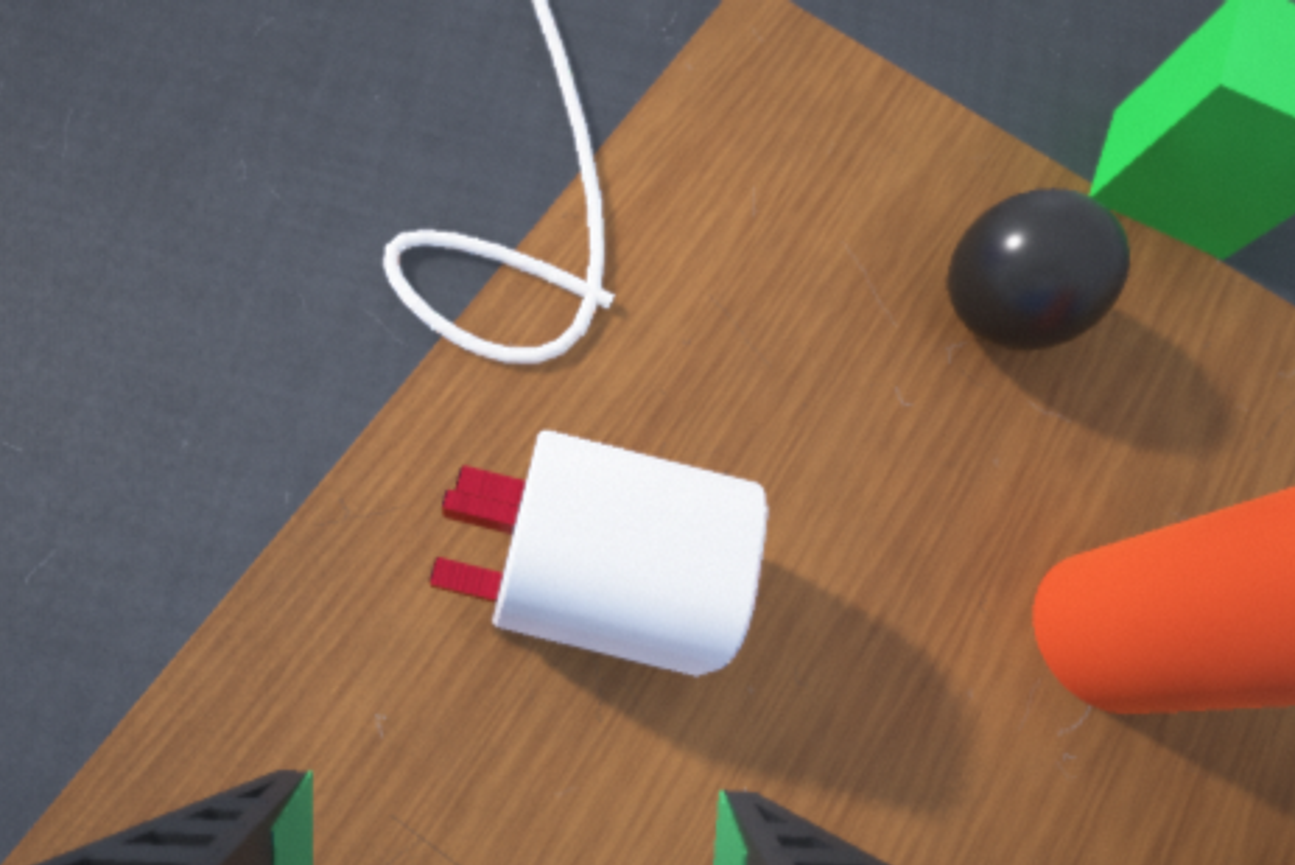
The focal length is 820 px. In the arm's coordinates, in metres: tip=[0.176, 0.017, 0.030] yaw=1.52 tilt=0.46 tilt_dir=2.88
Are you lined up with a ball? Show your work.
Ball: at (1039, 270)
Where the gripper would land: (498, 806)
Gap right in the image ~ 0.118 m
Gap up in the image ~ 0.124 m
Image right, in the arm's axes = (cos(yaw), sin(yaw)) = (cos(1.52), sin(1.52)) = (0.051, 0.999)
Image up, in the arm's axes = (-sin(yaw), cos(yaw)) = (-0.999, 0.051)
Move = gap right * image right + gap up * image up = 0.118 * (0.051, 0.999) + 0.124 * (-0.999, 0.051) = (-0.118, 0.124) m
New position = tip + move = (0.176, 0.017) + (-0.118, 0.124) = (0.058, 0.141) m
Length of the move = sqrt((-0.118)**2 + 0.124**2) = 0.171 m
Lined up (within 0.02 m)? 0.171 >= 0.02, so no
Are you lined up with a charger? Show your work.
Charger: at (616, 552)
Where the gripper would land: (498, 806)
Gap right in the image ~ 0.018 m
Gap up in the image ~ 0.048 m
Image right, in the arm's axes = (cos(yaw), sin(yaw)) = (cos(1.52), sin(1.52)) = (0.051, 0.999)
Image up, in the arm's axes = (-sin(yaw), cos(yaw)) = (-0.999, 0.051)
Move = gap right * image right + gap up * image up = 0.018 * (0.051, 0.999) + 0.048 * (-0.999, 0.051) = (-0.047, 0.020) m
New position = tip + move = (0.176, 0.017) + (-0.047, 0.020) = (0.129, 0.037) m
Length of the move = sqrt((-0.047)**2 + 0.020**2) = 0.051 m
Lined up (within 0.02 m)? 0.051 >= 0.02, so no
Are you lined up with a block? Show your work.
Block: at (1248, 124)
Where the gripper would land: (498, 806)
Gap right in the image ~ 0.178 m
Gap up in the image ~ 0.169 m
Image right, in the arm's axes = (cos(yaw), sin(yaw)) = (cos(1.52), sin(1.52)) = (0.051, 0.999)
Image up, in the arm's axes = (-sin(yaw), cos(yaw)) = (-0.999, 0.051)
Move = gap right * image right + gap up * image up = 0.178 * (0.051, 0.999) + 0.169 * (-0.999, 0.051) = (-0.160, 0.186) m
New position = tip + move = (0.176, 0.017) + (-0.160, 0.186) = (0.016, 0.203) m
Length of the move = sqrt((-0.160)**2 + 0.186**2) = 0.245 m
Lined up (within 0.02 m)? 0.245 >= 0.02, so no
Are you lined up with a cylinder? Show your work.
Cylinder: at (1257, 600)
Where the gripper would land: (498, 806)
Gap right in the image ~ 0.130 m
Gap up in the image ~ 0.043 m
Image right, in the arm's axes = (cos(yaw), sin(yaw)) = (cos(1.52), sin(1.52)) = (0.051, 0.999)
Image up, in the arm's axes = (-sin(yaw), cos(yaw)) = (-0.999, 0.051)
Move = gap right * image right + gap up * image up = 0.130 * (0.051, 0.999) + 0.043 * (-0.999, 0.051) = (-0.036, 0.132) m
New position = tip + move = (0.176, 0.017) + (-0.036, 0.132) = (0.140, 0.149) m
Length of the move = sqrt((-0.036)**2 + 0.132**2) = 0.137 m
Lined up (within 0.02 m)? 0.137 >= 0.02, so no
